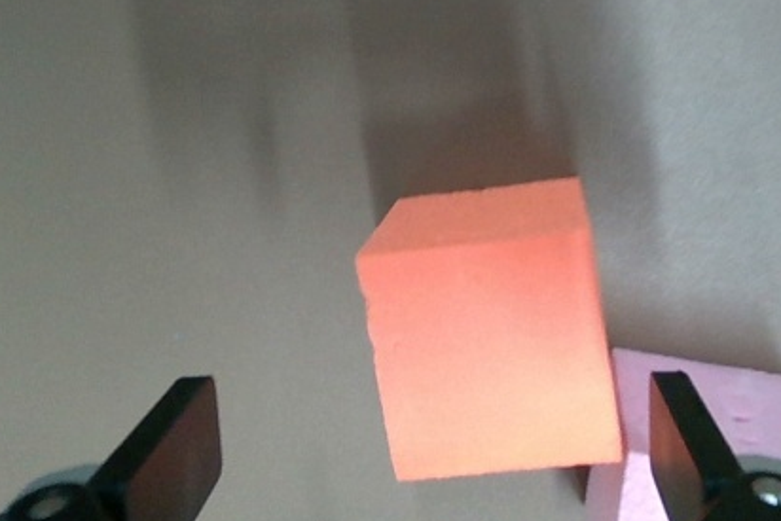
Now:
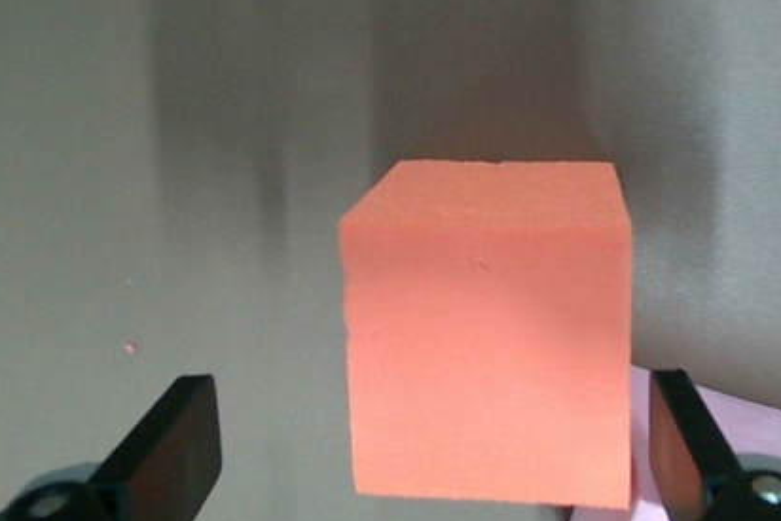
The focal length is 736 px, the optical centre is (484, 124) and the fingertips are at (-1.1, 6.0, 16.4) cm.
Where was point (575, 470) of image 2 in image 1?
[574, 436]
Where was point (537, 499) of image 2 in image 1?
[547, 464]
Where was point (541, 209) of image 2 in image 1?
[518, 225]
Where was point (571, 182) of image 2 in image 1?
[542, 199]
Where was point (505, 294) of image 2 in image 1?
[498, 298]
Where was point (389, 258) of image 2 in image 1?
[400, 281]
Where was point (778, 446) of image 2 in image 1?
[751, 401]
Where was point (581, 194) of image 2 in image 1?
[551, 208]
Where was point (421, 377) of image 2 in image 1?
[438, 375]
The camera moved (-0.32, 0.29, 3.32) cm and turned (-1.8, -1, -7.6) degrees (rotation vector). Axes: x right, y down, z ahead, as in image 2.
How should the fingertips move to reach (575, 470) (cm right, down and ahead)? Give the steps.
In image 1: (574, 436)
Lens distortion: small
With the camera's turn undone = (574, 436) rotated by (1.8, 1, 7.6) degrees = (546, 420)
Shift in y = 420 − 470 = -50 px
Pixels from centre = 420 − 124 = 296 px
Depth = (focal length × move down − pixels from centre × move ahead) / shift = (736 × 0.29 − 296 × 3.32) / (-50) = (213.44 − 982.72) / (-50) = -769.28 / (-50) = 15.4 cm
Right of the camera = (x − centre x) × depth / focal length = (575 − 484) × 15.4 / 736 = 1.9 cm
Down from the camera = (y − centre y) × depth / focal length = (470 − 124) × 15.4 / 736 = 7.2 cm
Offset = (right, down, depth) − fingertips = (1.9, 7.2, 15.4) − (-1.1, 6.0, 16.4) = (3.0, 1.2, -1.0) cm
Between the fingers? maybe
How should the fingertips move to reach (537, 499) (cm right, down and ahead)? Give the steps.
In image 1: (547, 464)
Lens distortion: small
With the camera's turn undone = (547, 464) rotated by (1.8, 1, 7.6) degrees = (515, 443)
Shift in y = 443 − 499 = -56 px
Pixels from centre = 443 − 124 = 319 px
Depth = (focal length × move down − pixels from centre × move ahead) / shift = (736 × 0.29 − 319 × 3.32) / (-56) = (213.44 − 1059.08) / (-56) = -845.64 / (-56) = 15.1 cm
Right of the camera = (x − centre x) × depth / focal length = (537 − 484) × 15.1 / 736 = 1.1 cm
Down from the camera = (y − centre y) × depth / focal length = (499 − 124) × 15.1 / 736 = 7.7 cm
Offset = (right, down, depth) − fingertips = (1.1, 7.7, 15.1) − (-1.1, 6.0, 16.4) = (2.2, 1.7, -1.3) cm
Between the fingers? maybe
